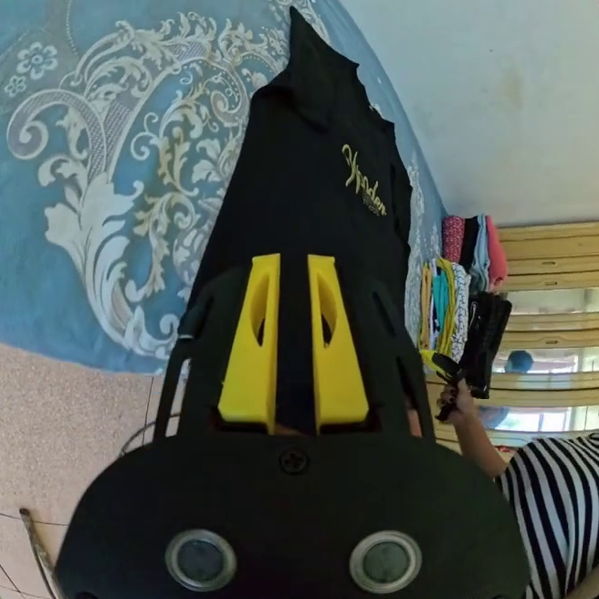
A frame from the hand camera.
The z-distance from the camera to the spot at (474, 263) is 116.9 cm.
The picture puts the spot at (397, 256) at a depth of 63.6 cm.
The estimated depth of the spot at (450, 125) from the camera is 83.5 cm.
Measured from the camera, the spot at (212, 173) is 22.1 cm away.
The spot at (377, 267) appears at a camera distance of 52.8 cm.
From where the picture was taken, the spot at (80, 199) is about 13.0 cm away.
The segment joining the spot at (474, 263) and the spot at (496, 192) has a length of 49.5 cm.
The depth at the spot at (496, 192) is 116.7 cm.
